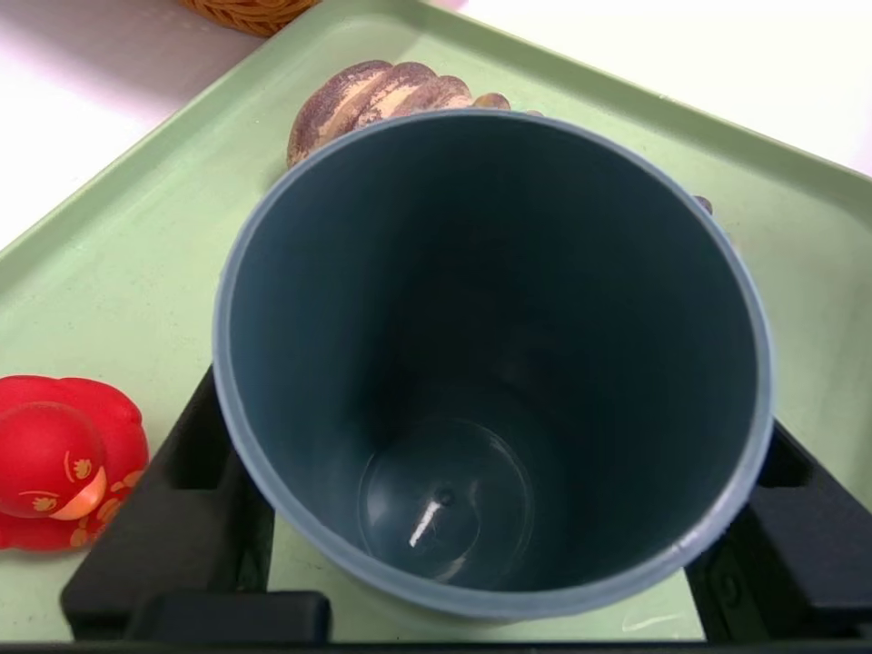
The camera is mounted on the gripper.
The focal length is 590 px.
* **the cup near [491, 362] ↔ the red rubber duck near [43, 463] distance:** 10.6 cm
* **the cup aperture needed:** 6.9 cm
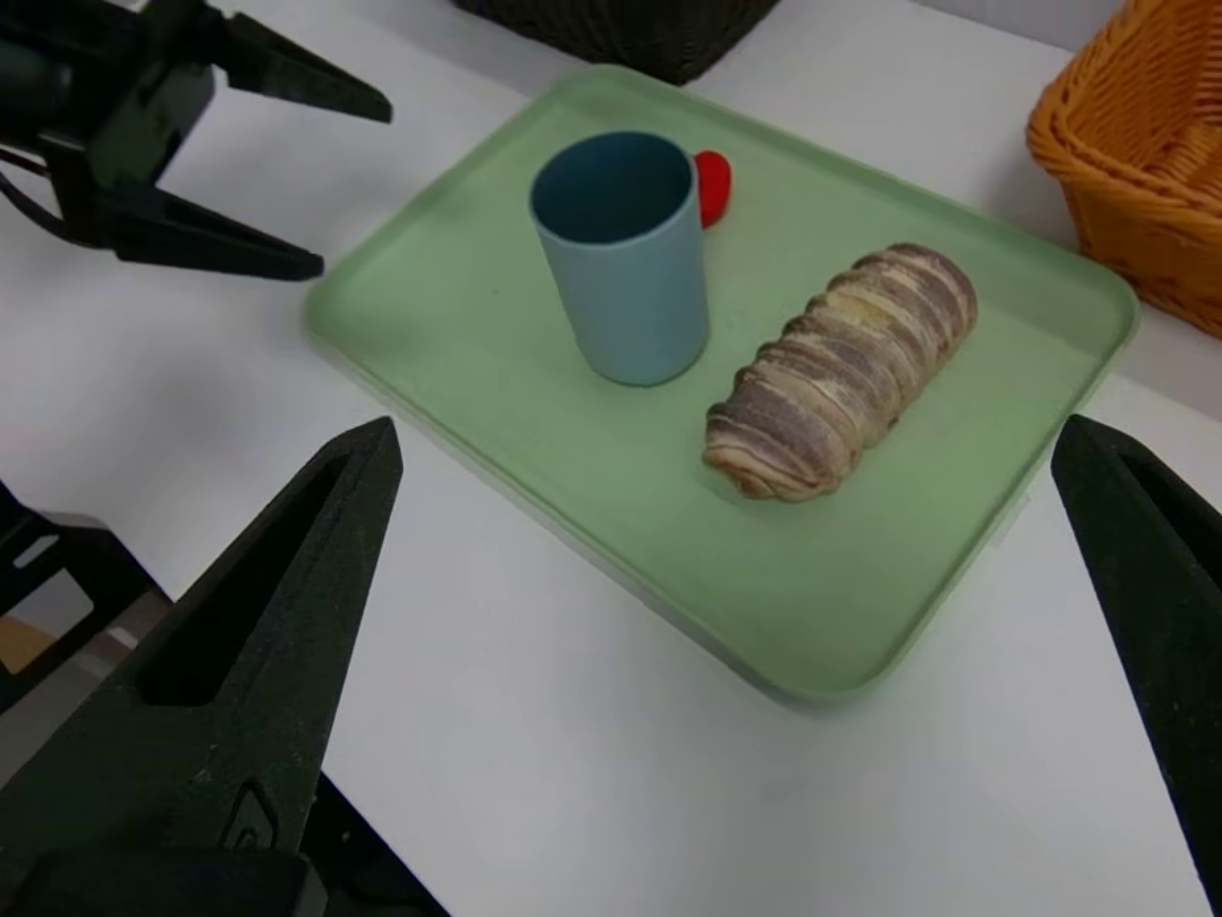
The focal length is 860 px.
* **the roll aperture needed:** 6.7 cm
